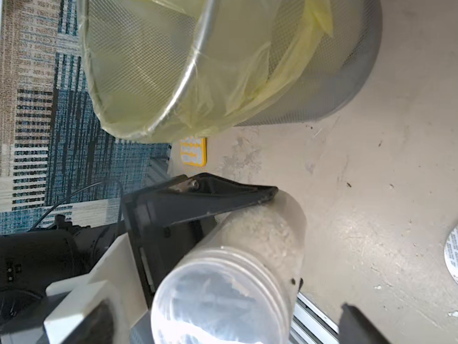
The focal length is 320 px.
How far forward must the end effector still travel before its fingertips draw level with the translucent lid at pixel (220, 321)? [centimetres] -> About 1.9 cm
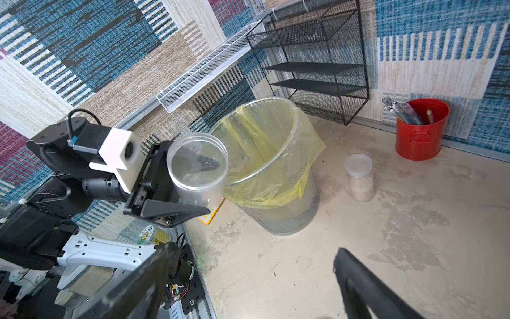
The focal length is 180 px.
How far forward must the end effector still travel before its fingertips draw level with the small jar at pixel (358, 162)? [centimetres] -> About 30.8 cm
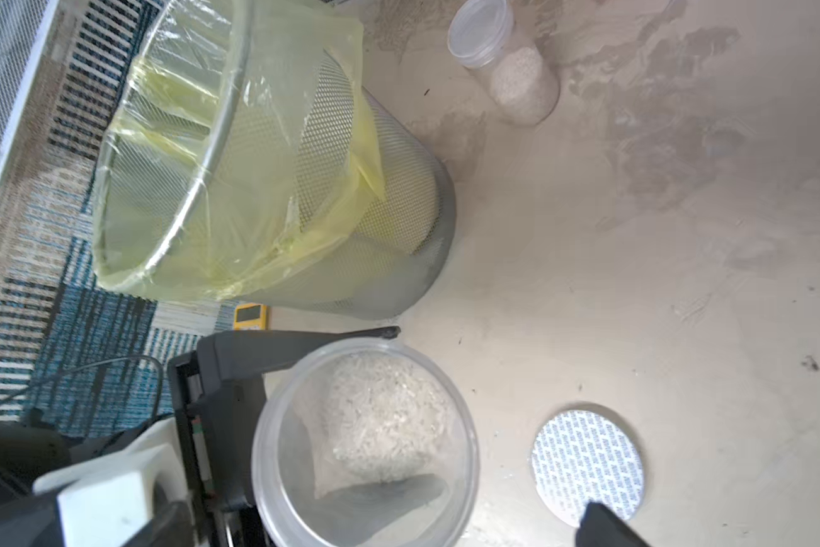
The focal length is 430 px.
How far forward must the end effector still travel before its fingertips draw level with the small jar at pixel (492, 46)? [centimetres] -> About 32.9 cm
